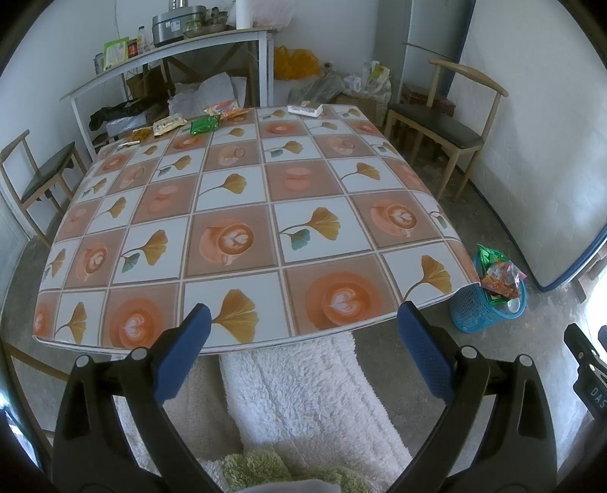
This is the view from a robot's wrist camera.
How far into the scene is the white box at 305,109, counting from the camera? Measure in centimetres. 49.0 centimetres
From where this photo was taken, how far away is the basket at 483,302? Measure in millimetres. 499 millimetres
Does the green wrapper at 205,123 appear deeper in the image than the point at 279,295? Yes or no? yes
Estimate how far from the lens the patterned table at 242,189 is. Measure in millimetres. 302 millimetres
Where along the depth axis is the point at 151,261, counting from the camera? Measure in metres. 0.218 metres
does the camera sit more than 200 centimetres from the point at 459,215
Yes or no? no
